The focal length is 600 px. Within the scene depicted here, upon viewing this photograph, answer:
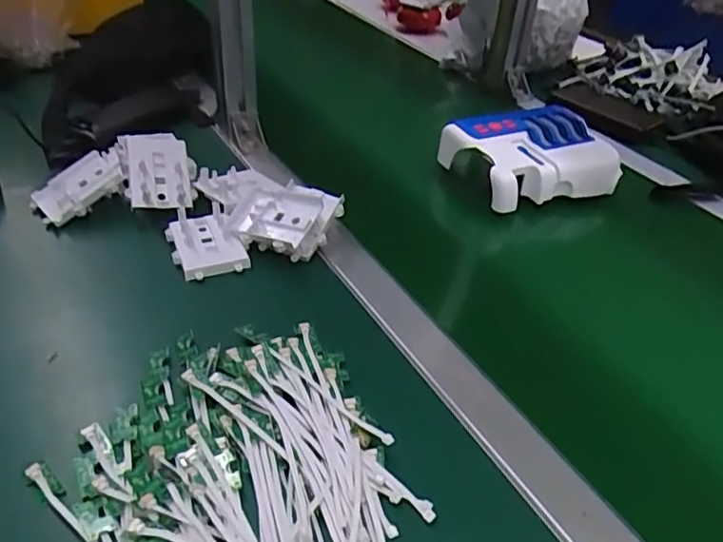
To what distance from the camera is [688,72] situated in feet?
2.815

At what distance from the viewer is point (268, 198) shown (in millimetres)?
578

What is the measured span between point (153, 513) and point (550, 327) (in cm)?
60.4

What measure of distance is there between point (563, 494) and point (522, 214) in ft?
0.969

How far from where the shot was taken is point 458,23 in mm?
904

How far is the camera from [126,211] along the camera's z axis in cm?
58.8

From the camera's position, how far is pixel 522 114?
699 millimetres

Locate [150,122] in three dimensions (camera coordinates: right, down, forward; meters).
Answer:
(-0.253, -0.179, 0.723)

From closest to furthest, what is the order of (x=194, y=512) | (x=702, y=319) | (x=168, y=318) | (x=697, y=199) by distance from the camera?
(x=194, y=512)
(x=168, y=318)
(x=697, y=199)
(x=702, y=319)

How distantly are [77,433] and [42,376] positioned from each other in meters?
0.078

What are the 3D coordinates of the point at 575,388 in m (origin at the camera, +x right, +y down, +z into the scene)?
(0.316, 0.174, 0.890)

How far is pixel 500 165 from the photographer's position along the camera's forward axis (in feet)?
2.059

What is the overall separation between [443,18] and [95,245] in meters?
0.722

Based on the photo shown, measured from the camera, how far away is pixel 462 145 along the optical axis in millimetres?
654

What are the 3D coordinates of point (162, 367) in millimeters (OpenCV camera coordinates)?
(-150, 73, 452)

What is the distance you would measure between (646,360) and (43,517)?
2.570 feet

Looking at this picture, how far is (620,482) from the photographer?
938mm

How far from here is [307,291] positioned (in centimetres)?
56.7

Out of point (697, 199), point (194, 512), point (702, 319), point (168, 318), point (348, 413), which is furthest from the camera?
point (702, 319)

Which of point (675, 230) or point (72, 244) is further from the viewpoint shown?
point (675, 230)

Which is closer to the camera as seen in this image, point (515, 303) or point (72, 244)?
point (72, 244)

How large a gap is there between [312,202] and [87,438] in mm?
276

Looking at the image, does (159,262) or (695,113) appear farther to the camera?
(695,113)
